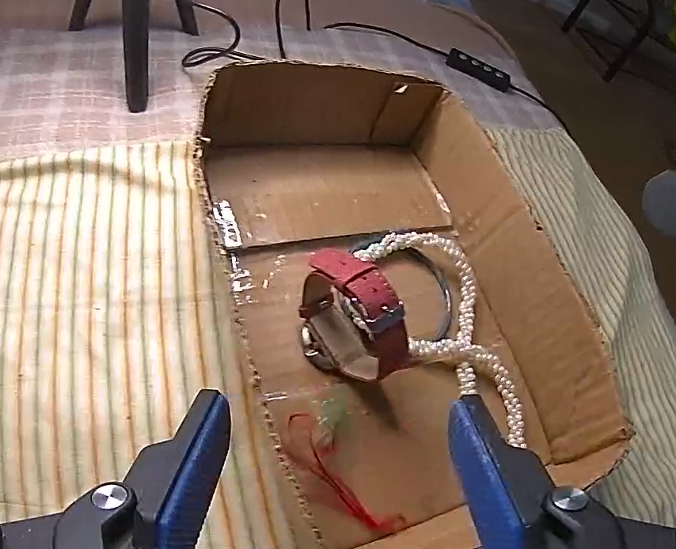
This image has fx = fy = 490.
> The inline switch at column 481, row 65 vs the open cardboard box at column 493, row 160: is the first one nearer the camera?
No.
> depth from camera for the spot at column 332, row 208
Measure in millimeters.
About 291 mm.
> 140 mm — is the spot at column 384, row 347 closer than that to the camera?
No.
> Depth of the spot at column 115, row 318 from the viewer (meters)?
About 0.222 m.
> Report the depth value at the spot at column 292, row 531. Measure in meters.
About 0.194 m.
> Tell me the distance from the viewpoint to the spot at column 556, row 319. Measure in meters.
About 0.253 m.
